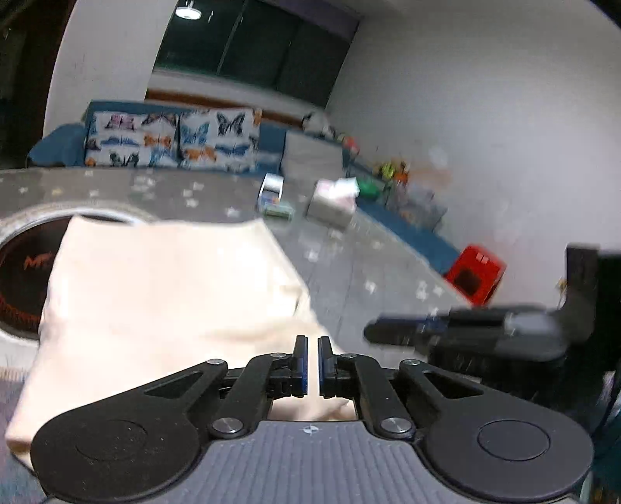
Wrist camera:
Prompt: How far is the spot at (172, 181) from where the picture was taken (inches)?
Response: It's about 19.9 in away.

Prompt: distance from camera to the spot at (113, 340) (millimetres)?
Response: I'd say 187 mm.

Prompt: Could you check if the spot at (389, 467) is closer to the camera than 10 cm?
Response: Yes

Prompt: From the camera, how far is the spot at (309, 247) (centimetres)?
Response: The spot at (309, 247) sits about 45.4 cm away.

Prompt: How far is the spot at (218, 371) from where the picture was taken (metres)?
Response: About 0.087 m from the camera.

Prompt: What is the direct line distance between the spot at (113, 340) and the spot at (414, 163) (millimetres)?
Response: Roughly 2605 mm in a straight line.

